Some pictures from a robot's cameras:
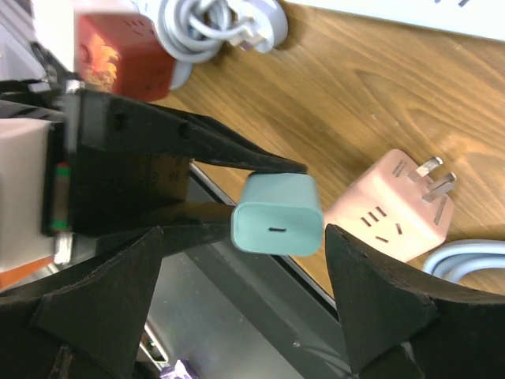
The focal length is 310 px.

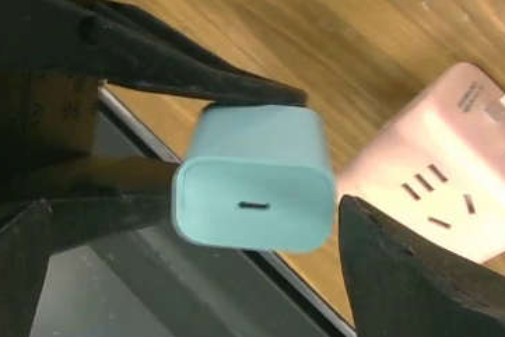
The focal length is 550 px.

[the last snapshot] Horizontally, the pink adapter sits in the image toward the right.
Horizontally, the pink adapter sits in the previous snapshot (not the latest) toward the right.
